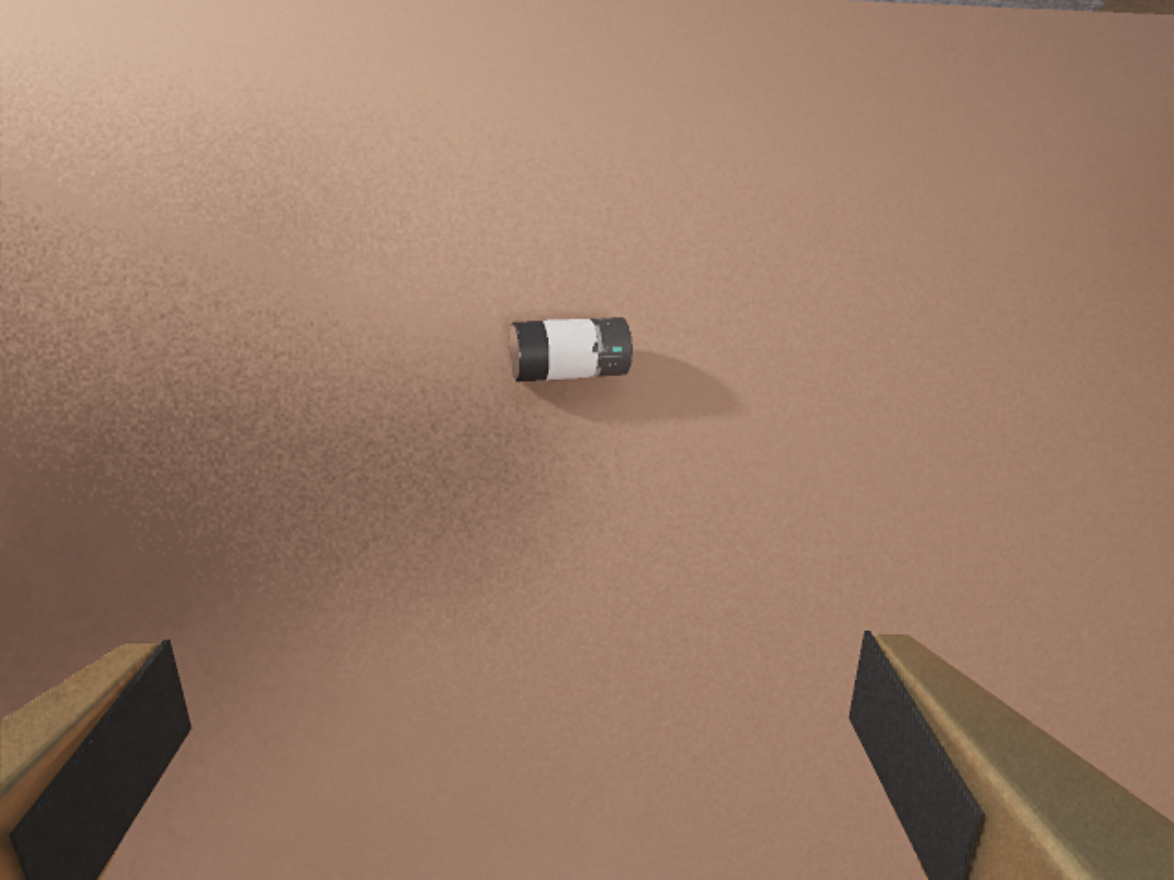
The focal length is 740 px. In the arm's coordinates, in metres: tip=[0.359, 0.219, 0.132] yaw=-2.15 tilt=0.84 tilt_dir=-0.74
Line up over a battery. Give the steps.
Battery: pixel (569, 349)
Where the gripper would land if it went straight down: (460, 743)
Offset right in the picture ≈ 0.036 m
Offset up in the picture ≈ 0.154 m
Picture right, in the arm's axes = (cos(yaw), sin(yaw)) = (cos(-2.15), sin(-2.15)) = (-0.547, -0.837)
Picture up, in the arm's axes = (-sin(yaw), cos(yaw)) = (0.837, -0.547)
Move = offset right × picture right + offset up × picture up = 0.036 × (-0.547, -0.837) + 0.154 × (0.837, -0.547) = (0.109, -0.114) m
New position = tip + move = (0.359, 0.219) + (0.109, -0.114) = (0.468, 0.105) m
Distance to move = √(0.109² + (-0.114)²) = 0.158 m
Lined up before the move (within 0.02 m)? 0.158 ≥ 0.02, so no
